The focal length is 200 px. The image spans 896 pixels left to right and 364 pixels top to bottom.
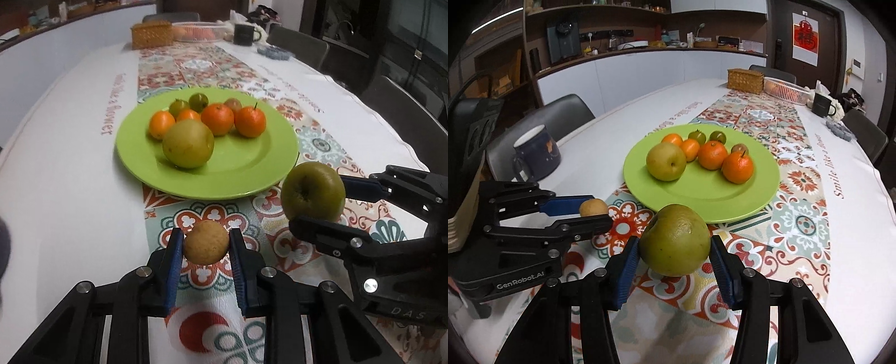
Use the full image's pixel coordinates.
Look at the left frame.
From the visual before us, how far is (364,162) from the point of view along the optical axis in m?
0.266

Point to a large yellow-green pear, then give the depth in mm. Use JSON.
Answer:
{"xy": [188, 143], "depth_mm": 176}

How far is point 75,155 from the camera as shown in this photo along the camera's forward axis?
212mm

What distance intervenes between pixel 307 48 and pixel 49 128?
2.894 feet

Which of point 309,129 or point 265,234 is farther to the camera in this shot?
point 309,129

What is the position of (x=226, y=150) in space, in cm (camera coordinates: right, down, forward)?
(0.3, -3.6, 23.3)

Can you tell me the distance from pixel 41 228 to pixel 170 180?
15.2 centimetres

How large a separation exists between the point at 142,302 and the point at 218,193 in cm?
11.9

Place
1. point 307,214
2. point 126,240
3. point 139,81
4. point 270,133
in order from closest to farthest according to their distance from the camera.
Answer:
1. point 307,214
2. point 126,240
3. point 270,133
4. point 139,81

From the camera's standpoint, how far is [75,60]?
1.180m

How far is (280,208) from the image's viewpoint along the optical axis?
19.3 cm

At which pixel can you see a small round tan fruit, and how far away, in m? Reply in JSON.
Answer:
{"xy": [206, 243], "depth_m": 0.104}

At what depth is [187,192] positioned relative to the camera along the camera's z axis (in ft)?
0.552

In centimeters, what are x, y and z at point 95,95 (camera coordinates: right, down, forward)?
(-25.5, -17.7, 32.5)

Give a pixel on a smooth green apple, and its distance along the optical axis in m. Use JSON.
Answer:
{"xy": [312, 191], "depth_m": 0.120}

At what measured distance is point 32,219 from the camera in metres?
0.145

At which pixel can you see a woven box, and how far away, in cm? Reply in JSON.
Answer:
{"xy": [152, 34], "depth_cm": 57.4}

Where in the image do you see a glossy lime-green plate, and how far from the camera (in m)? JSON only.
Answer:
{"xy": [241, 169], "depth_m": 0.211}

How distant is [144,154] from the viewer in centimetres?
20.1

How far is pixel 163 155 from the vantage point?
21.1 cm

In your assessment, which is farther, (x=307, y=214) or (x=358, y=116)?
(x=358, y=116)

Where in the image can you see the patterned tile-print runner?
[207, 214]

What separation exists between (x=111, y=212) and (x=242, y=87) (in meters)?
0.334
